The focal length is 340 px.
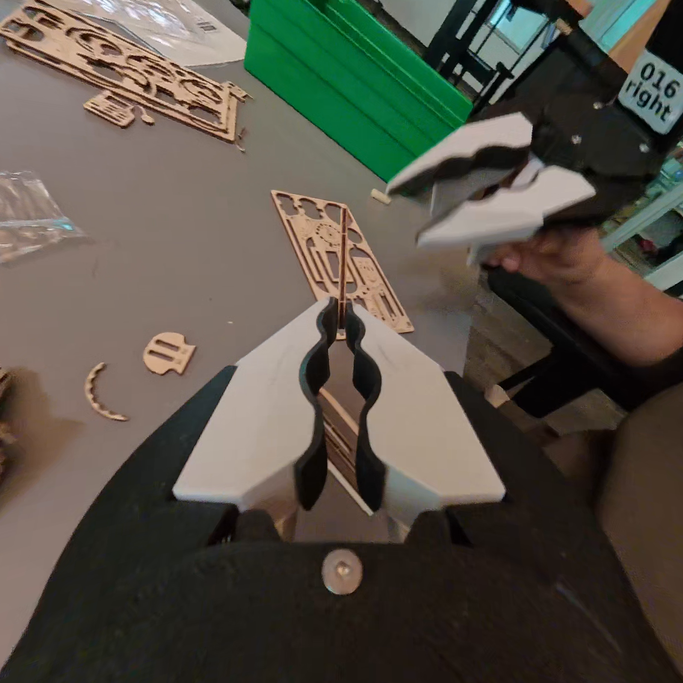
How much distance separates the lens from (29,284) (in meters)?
0.181

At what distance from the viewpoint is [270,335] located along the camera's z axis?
9.37 inches

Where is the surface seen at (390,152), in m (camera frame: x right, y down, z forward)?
(0.063, -0.240, 0.432)

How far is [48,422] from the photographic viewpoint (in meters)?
0.155

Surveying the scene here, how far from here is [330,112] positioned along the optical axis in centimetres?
43.0

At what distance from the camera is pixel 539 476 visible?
6.7 cm

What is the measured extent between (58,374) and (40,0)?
365 millimetres

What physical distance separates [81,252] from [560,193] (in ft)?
0.890

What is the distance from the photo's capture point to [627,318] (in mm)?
326

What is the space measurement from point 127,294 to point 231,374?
14.9 cm

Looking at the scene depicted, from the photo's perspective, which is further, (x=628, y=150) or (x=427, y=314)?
(x=427, y=314)

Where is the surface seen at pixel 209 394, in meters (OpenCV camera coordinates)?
(-0.033, 0.013, 0.087)

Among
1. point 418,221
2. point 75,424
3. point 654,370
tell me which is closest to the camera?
point 75,424

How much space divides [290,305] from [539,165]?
7.49 inches

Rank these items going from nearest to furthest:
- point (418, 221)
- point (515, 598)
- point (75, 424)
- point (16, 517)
1. point (515, 598)
2. point (16, 517)
3. point (75, 424)
4. point (418, 221)

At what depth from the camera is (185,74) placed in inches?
13.80

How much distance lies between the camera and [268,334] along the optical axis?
237 mm

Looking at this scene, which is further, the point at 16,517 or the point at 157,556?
the point at 16,517

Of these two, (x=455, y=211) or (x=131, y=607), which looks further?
(x=455, y=211)

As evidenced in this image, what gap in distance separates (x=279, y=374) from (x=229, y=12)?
67.2 centimetres

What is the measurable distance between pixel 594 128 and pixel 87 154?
1.086ft

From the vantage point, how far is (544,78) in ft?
6.038

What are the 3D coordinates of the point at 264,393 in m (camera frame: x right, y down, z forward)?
(-0.019, 0.013, 0.088)
